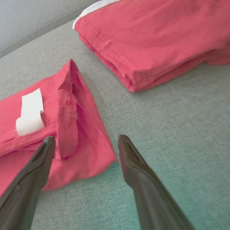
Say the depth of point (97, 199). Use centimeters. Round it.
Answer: Roughly 13 cm.
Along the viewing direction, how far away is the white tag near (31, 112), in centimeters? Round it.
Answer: Depth: 15 cm.
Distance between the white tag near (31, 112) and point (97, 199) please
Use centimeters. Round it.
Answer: About 10 cm apart.
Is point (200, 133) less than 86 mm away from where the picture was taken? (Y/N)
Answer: N
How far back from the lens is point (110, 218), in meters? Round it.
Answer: Estimated at 0.12 m.
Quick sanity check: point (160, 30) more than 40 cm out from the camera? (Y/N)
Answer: N
